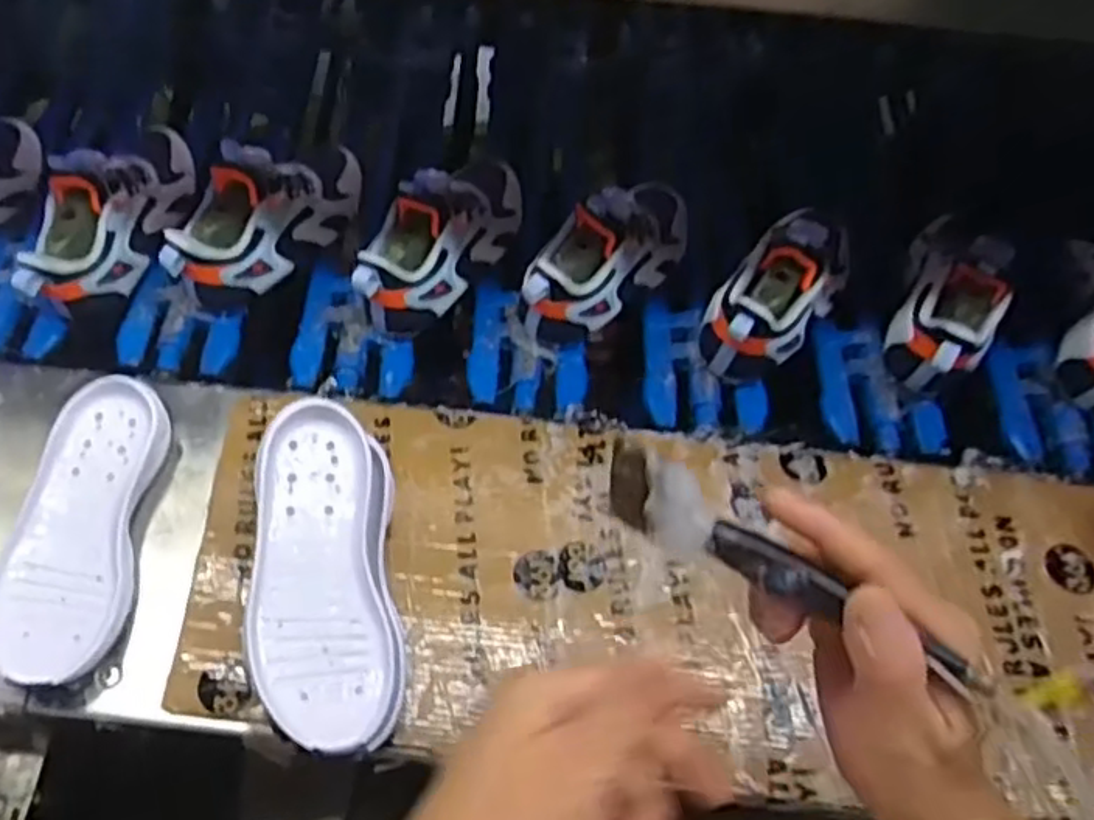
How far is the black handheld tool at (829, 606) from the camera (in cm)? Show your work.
Edge pixels: (710, 532), (991, 691)
Real span across the line of sight ≈ 12.3 cm
Span in the image = √((991 - 710)² + (691 - 532)²) = 323 px
Focal length ≈ 870 px
Distance from the camera = focal length · real span / span in the image = 870 · 12.3 / 323 = 33.1 cm
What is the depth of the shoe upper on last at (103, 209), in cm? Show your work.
Edge pixels: (147, 128), (66, 315)
Real span across the line of sight ≈ 15.9 cm
Span in the image = √((147 - 66)² + (315 - 128)²) = 204 px
Distance from the camera = focal length · real span / span in the image = 870 · 15.9 / 204 = 67.8 cm
